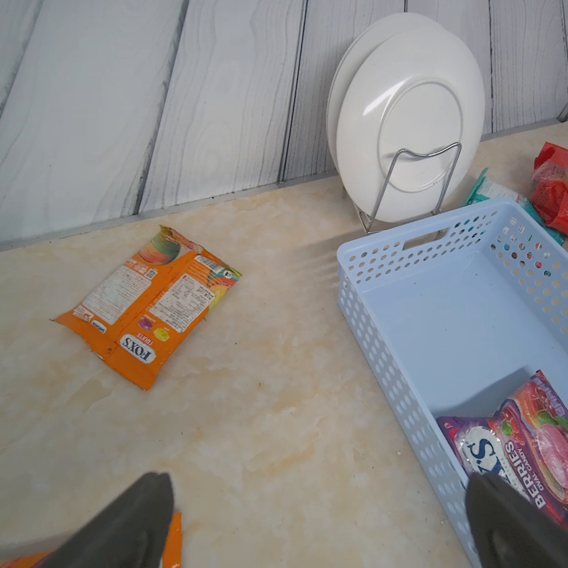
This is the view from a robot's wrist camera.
From the camera's view, is my hand to the left of the basket near x=470, y=304?
1. Yes
2. No
1
Should a helper move the orange bag near x=139, y=314 left or right, as seen here, to put it in line with the gripper?
1. left
2. right
2
Which way along the image's horizontal axis does the white plate near x=413, y=103 need to go to meet the orange bag near x=139, y=314? Pick left or right.
1. right
2. left
2
If someone slid the basket near x=470, y=304 over to the white plate near x=413, y=103, would it travel up or down in the frame?
1. up
2. down
1
Is advancing the gripper 80 centimetres enough to take its fingertips past the white plate near x=413, y=103?
1. No
2. Yes
2
Judging by the image, which way, down or up, should the white plate near x=413, y=103 go to reach the orange bag near x=139, y=314?
1. down
2. up
1
